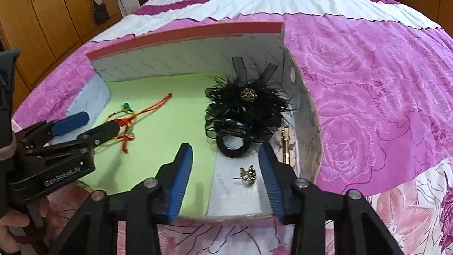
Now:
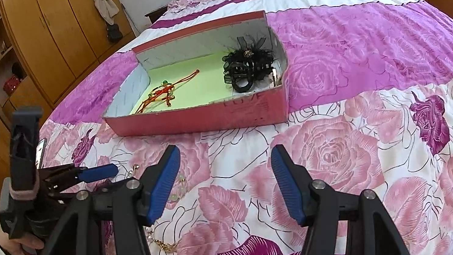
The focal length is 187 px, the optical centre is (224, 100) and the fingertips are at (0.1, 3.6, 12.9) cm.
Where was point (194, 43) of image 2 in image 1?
[169, 56]
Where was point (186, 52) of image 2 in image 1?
[155, 67]
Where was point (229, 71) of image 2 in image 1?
[213, 120]
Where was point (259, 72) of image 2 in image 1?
[261, 124]
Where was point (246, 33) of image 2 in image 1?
[247, 53]
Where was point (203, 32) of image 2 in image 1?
[183, 42]
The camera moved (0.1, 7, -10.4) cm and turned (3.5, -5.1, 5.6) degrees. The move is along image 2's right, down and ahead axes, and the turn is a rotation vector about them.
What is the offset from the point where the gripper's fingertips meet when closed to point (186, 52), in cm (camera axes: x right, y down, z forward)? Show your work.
Same point in image 1: (155, 67)
Lens distortion: small
Without the rotation = (155, 67) rotated by (-3.5, 5.1, -5.6) degrees = (172, 85)
Parallax in y = 85 - 52 = 33 px
Pixels from centre = 85 - 100 = -15 px
Depth = (focal length * move down - pixels from centre * move ahead) / parallax = (187 * 7 - (-15) * (-10.4)) / 33 = (1309 - 156) / 33 = 1153 / 33 = 34.9 cm
Right of the camera ≈ -7.4 cm
Down from the camera ≈ -9.4 cm
Offset = (right, down, depth) - fingertips = (-7.4, -9.4, 34.9) - (0.1, 3.6, 12.9) = (-7.5, -13.0, 22.0) cm
Between the fingers? no
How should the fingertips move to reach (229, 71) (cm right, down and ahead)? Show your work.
Same point in image 1: (213, 120)
Lens distortion: small
Without the rotation = (213, 120) rotated by (-3.5, 5.1, -5.6) degrees = (232, 132)
Parallax in y = 132 - 71 = 61 px
Pixels from centre = 132 - 100 = 32 px
Depth = (focal length * move down - pixels from centre * move ahead) / parallax = (187 * 7 - 32 * (-10.4)) / 61 = (1309 - (-332.8)) / 61 = 1641.8 / 61 = 26.9 cm
Right of the camera = (x - centre x) * depth / focal length = (229 - 224) * 26.9 / 187 = 0.7 cm
Down from the camera = (y - centre y) * depth / focal length = (71 - 100) * 26.9 / 187 = -4.2 cm
Offset = (right, down, depth) - fingertips = (0.7, -4.2, 26.9) - (0.1, 3.6, 12.9) = (0.6, -7.8, 14.0) cm
Between the fingers? no
